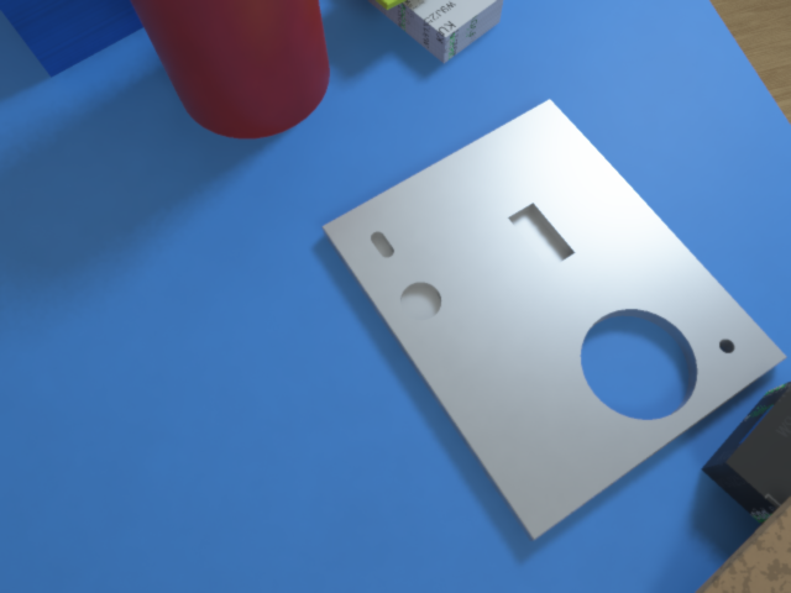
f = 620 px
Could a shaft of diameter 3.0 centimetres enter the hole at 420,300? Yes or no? No.
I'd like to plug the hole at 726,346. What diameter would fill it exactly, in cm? 0.7 centimetres.
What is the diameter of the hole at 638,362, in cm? 5.3 centimetres.
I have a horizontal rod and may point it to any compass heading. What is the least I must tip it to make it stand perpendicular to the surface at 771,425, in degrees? 90°.
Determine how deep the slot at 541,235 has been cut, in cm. 0.6 centimetres.
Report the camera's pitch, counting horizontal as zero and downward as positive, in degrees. 68°.
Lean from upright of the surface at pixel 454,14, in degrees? 90°.
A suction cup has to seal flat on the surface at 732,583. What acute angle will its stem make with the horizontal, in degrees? 73°.
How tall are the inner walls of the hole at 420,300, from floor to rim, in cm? 0.5 centimetres.
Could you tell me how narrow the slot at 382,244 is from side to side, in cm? 0.7 centimetres.
